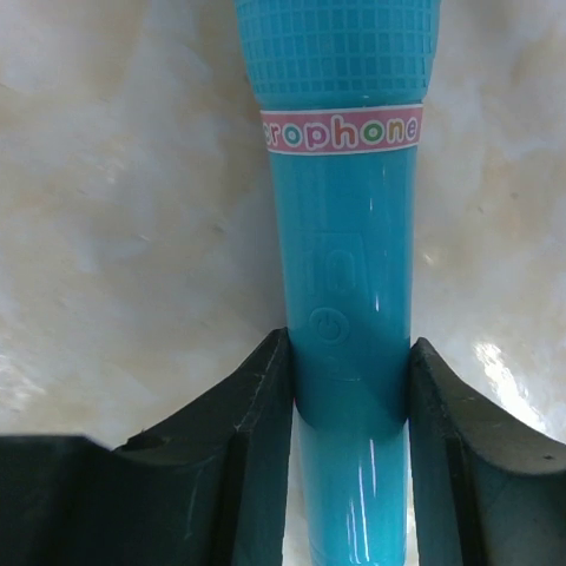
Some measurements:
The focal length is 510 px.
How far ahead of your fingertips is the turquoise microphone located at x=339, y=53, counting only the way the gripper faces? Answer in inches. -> 0.5 inches
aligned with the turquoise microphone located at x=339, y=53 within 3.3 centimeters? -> nope
